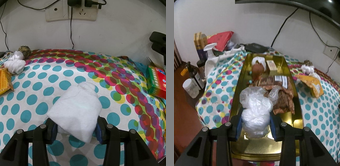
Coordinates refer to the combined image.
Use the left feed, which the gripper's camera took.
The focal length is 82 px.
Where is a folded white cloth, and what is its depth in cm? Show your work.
Pixel: (76, 107)
Opposite edges: (56, 100), (98, 116)
Span in pixels = sqrt((98 - 56)^2 + (116 - 100)^2) = 45 px
Real span ≈ 5.1 cm
Depth = focal length * real span / span in pixels = 82 * 5.1 / 45 = 9.3 cm
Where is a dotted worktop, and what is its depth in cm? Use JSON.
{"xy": [38, 74], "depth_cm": 18.9}
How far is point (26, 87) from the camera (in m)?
0.162
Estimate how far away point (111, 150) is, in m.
0.045
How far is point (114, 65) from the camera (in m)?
0.211
